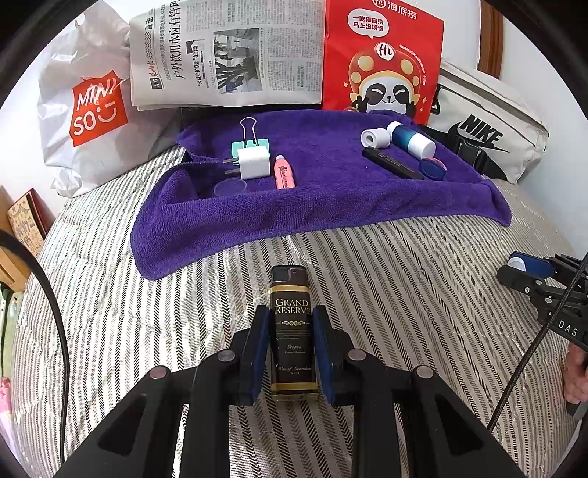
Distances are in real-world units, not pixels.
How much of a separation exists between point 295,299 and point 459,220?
0.645 ft

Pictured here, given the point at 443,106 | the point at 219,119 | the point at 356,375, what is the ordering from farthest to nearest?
the point at 443,106 → the point at 219,119 → the point at 356,375

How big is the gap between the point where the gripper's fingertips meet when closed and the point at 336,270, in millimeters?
43

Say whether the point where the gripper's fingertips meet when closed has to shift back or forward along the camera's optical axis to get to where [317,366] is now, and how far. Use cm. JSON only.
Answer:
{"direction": "back", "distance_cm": 2.5}

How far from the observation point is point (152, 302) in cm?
12.9

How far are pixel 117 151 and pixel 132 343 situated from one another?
24.8 centimetres

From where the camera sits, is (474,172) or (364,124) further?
(364,124)

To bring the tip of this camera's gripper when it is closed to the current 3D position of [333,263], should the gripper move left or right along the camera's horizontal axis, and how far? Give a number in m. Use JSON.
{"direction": "right", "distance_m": 0.029}

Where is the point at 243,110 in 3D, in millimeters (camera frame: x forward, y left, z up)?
(257, 64, 196)

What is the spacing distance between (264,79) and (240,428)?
1.171ft

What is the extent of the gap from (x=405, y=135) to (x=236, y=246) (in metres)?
0.277

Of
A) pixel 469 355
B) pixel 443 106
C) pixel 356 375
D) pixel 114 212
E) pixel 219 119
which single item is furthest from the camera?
pixel 443 106

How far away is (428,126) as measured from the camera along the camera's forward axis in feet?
1.104

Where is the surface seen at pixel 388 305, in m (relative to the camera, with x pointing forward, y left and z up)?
(0.131, -0.062, -0.032)

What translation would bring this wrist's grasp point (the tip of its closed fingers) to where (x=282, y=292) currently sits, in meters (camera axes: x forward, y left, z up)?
(-0.005, 0.004, 0.014)

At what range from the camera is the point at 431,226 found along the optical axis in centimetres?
17.9

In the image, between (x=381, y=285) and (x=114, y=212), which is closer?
(x=381, y=285)

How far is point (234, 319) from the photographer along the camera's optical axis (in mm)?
126

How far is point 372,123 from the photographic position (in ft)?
0.965

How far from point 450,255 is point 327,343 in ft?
0.479

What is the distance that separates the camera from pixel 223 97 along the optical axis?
22.3cm

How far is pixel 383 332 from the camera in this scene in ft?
0.394

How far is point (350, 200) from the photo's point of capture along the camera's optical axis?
0.152 meters

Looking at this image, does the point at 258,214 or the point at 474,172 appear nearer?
the point at 258,214

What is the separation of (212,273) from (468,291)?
0.636ft

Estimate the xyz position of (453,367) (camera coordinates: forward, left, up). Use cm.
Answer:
(10.0, -10.2, -7.1)

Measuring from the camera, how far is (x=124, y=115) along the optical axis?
0.567 ft
